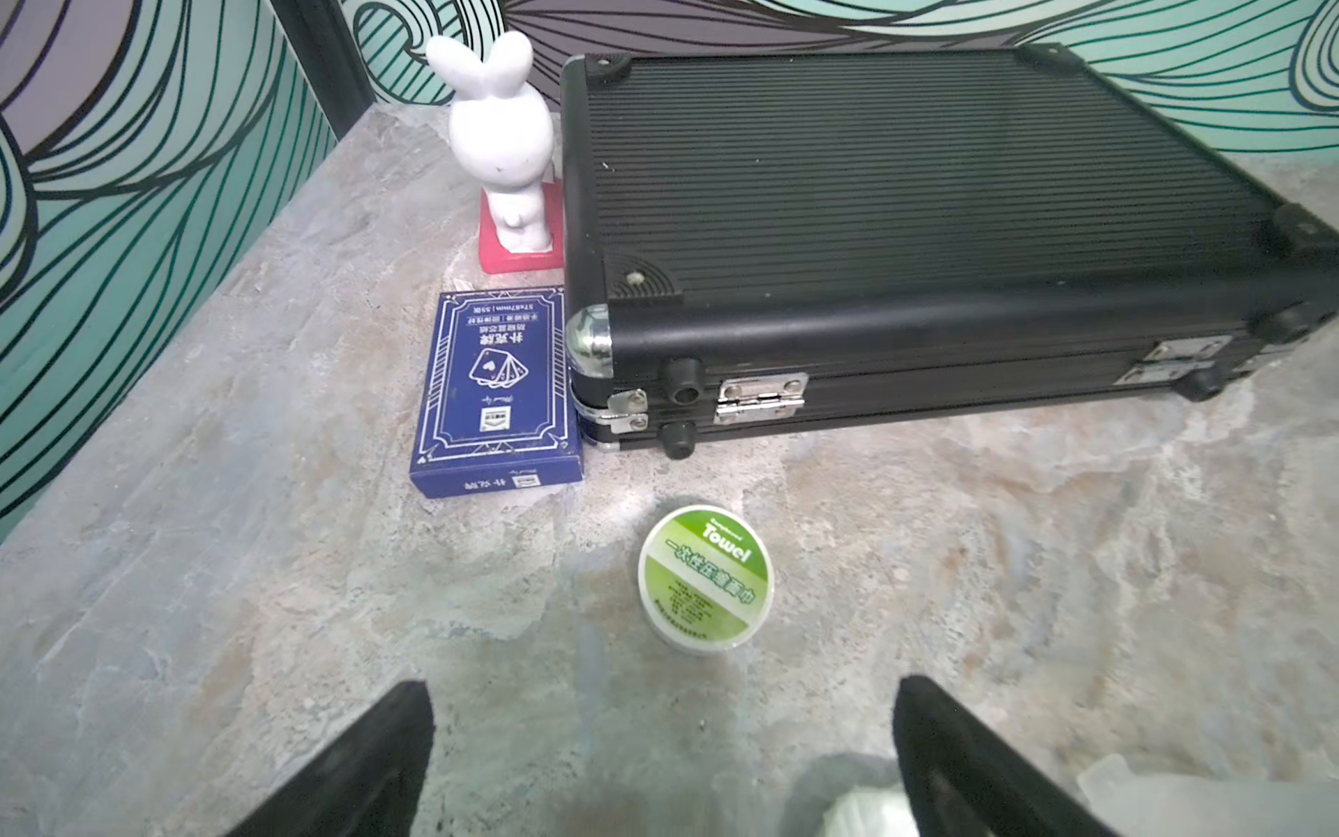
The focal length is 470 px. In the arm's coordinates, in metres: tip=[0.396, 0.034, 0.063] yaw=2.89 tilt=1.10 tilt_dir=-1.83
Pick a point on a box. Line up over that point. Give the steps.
Box: at (495, 440)
Where the gripper would land: (657, 725)
Error right in the picture ≈ -0.060 m
Error up in the picture ≈ 0.083 m
Picture right, in the arm's axes = (cos(yaw), sin(yaw)) = (cos(2.89), sin(2.89)) = (-0.969, 0.249)
Picture up, in the arm's axes = (-sin(yaw), cos(yaw)) = (-0.249, -0.969)
Move = error right × picture right + error up × picture up = -0.060 × (-0.969, 0.249) + 0.083 × (-0.249, -0.969) = (0.037, -0.095) m
Target = tip + move = (0.396, 0.034) + (0.037, -0.095) = (0.433, -0.061) m
Distance to move = √(0.037² + (-0.095)²) = 0.102 m
Already lined up (within 0.02 m)? 0.102 ≥ 0.02, so no
